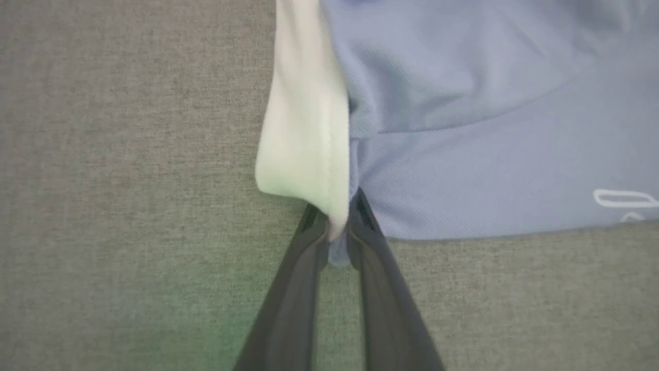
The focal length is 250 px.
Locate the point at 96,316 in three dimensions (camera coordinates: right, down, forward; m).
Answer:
(-0.090, 0.054, 0.092)

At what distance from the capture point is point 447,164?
10.1cm

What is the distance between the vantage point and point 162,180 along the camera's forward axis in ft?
0.320

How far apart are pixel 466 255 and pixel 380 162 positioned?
0.048m

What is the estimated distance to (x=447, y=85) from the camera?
0.100 meters

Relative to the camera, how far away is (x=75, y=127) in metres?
0.100

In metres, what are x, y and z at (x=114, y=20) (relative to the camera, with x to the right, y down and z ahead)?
(-0.096, -0.070, 0.107)

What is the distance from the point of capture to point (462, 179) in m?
0.100

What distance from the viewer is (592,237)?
0.094 metres

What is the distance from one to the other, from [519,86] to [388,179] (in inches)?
2.76

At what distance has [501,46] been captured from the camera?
104 mm

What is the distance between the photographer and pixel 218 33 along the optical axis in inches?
4.10

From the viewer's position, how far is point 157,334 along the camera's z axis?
9.2cm

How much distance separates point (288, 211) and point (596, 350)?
0.447ft

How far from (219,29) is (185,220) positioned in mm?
81

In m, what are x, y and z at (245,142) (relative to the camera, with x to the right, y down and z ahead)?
(-0.032, -0.013, 0.098)

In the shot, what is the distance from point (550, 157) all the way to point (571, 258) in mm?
41

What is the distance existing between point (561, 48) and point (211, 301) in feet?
0.601
